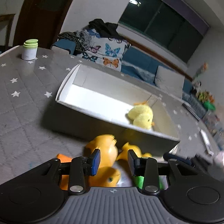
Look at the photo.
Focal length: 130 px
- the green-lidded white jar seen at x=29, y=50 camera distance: 0.359 metres.
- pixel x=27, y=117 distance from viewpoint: 0.220 metres.
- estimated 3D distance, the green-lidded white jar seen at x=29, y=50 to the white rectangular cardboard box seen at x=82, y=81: 0.259 metres.
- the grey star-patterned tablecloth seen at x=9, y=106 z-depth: 0.215 metres.
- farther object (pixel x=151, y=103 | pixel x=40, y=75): Pixel x=151, y=103.
